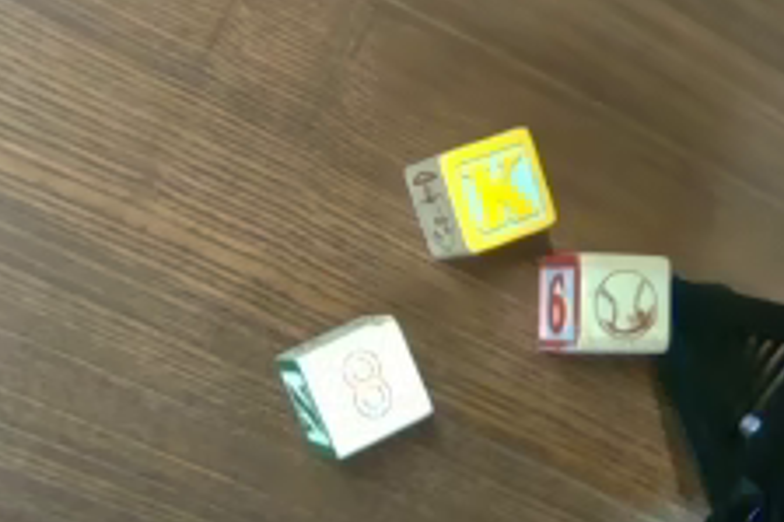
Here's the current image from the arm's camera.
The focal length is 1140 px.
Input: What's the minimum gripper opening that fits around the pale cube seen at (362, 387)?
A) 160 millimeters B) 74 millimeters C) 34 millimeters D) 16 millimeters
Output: C
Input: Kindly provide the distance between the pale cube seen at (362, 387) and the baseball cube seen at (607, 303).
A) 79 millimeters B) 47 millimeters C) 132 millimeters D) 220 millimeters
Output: A
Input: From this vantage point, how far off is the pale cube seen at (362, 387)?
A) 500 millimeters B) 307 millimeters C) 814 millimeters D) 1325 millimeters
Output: B
